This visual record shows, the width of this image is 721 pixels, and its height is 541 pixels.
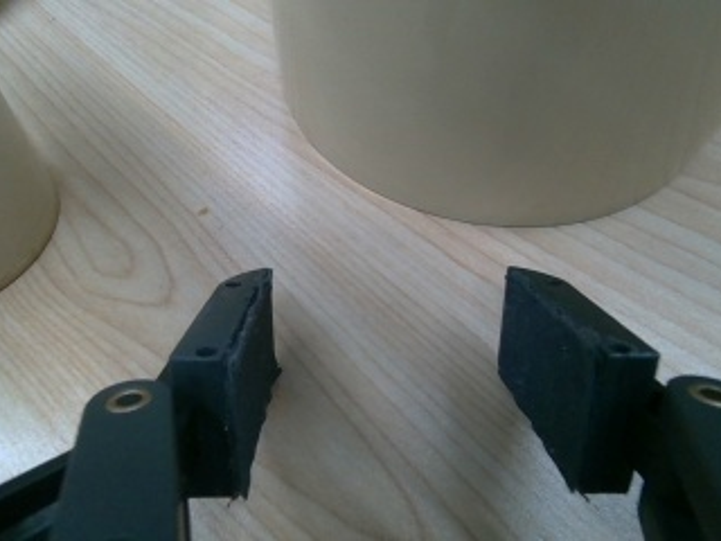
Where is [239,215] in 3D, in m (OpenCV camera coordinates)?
(-0.032, -0.015, 0.129)

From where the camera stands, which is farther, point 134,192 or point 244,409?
point 134,192

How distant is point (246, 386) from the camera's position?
2.81 inches

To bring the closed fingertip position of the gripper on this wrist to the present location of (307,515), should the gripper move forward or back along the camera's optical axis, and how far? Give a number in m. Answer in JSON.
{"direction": "back", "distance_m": 0.020}

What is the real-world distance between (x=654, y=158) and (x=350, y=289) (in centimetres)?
7.7

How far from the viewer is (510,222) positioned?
0.418 ft

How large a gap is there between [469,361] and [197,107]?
0.111 metres

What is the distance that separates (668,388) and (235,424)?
5.7cm

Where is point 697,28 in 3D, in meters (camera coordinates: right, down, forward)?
(0.057, -0.041, 0.085)

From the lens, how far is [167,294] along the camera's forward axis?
0.381 ft

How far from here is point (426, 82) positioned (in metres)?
0.099

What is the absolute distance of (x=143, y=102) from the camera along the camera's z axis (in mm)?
151

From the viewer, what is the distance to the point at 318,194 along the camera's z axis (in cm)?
13.3

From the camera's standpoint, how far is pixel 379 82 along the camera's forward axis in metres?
0.105

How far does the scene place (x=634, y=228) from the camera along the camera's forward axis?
13.0 cm

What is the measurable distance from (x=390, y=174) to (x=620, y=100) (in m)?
0.052

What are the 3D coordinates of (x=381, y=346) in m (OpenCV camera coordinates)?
(0.005, 0.017, 0.111)

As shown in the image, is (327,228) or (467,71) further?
(327,228)

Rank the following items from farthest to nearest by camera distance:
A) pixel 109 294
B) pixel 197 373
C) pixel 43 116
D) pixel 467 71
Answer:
pixel 43 116
pixel 109 294
pixel 467 71
pixel 197 373

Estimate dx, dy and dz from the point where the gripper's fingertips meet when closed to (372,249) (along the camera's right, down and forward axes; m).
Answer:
(-0.002, -0.012, 0.012)

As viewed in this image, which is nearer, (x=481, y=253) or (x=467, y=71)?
(x=467, y=71)

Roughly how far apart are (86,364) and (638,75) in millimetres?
127

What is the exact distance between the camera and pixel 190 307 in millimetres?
114

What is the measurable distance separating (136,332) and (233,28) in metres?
0.118

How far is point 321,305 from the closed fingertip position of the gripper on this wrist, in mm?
15

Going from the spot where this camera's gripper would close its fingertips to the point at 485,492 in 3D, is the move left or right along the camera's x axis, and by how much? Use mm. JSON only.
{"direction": "right", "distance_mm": 19}

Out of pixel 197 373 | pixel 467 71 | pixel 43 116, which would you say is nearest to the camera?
pixel 197 373
